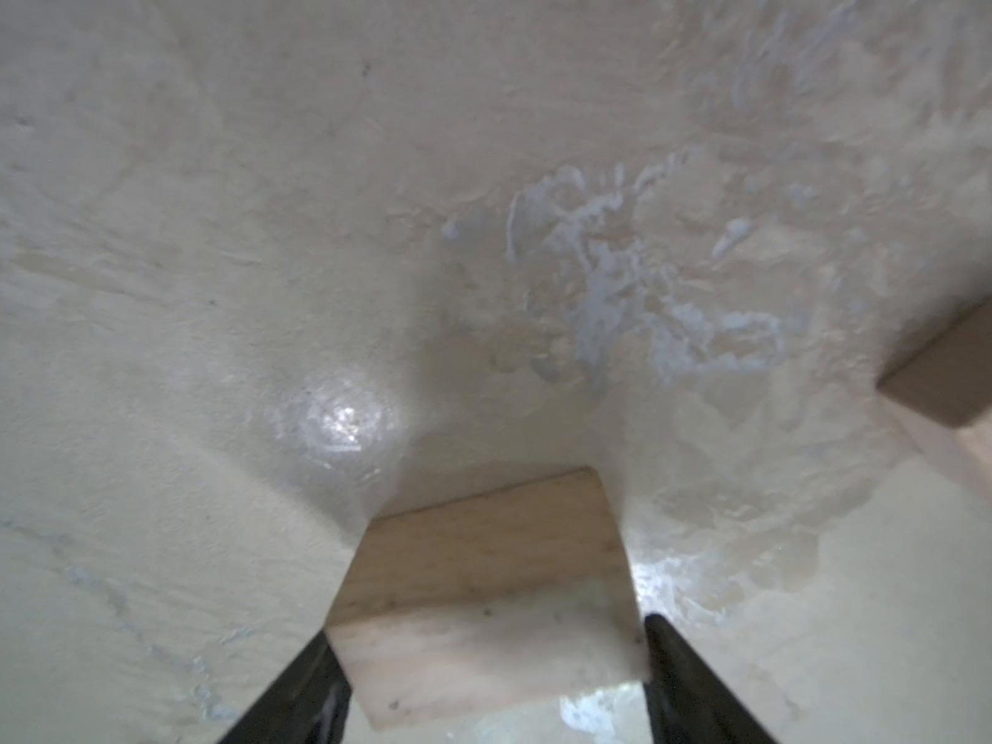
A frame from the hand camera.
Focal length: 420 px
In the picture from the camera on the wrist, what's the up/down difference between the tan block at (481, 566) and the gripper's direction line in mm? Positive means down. -17
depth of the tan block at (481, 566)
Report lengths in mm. 82
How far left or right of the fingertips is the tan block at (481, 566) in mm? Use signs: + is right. -3
